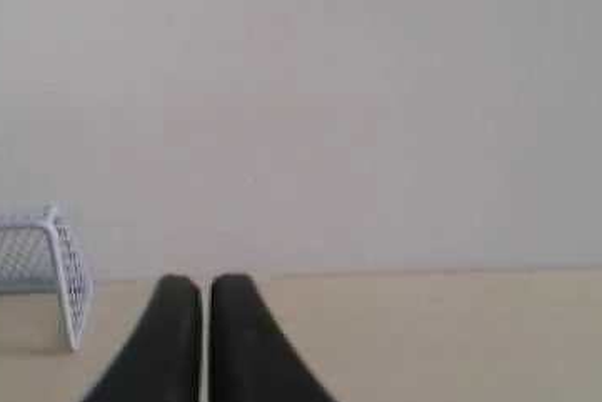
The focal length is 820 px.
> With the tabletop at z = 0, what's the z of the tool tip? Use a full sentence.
The tool tip's height over the tabletop is 14.2 inches.
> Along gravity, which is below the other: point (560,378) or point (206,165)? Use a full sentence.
Of point (560,378) and point (206,165), point (560,378) is lower.
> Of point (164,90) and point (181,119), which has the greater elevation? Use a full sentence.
The one that's higher is point (164,90).
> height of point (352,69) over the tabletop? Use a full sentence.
Relative to the tabletop, the height of point (352,69) is 7.9 inches.
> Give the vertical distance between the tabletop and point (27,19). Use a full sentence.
Measured up from the tabletop, point (27,19) is at 10.1 inches.
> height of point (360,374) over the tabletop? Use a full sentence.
Measured up from the tabletop, point (360,374) is at 0.0 inches.
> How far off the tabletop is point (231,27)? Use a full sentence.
Relative to the tabletop, the height of point (231,27) is 9.5 inches.
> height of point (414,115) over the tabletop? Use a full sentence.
Point (414,115) is 6.2 inches above the tabletop.
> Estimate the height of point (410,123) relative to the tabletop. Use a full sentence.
Measured up from the tabletop, point (410,123) is at 5.9 inches.
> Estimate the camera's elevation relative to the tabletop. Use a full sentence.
The lens's height over the tabletop is 17.2 inches.
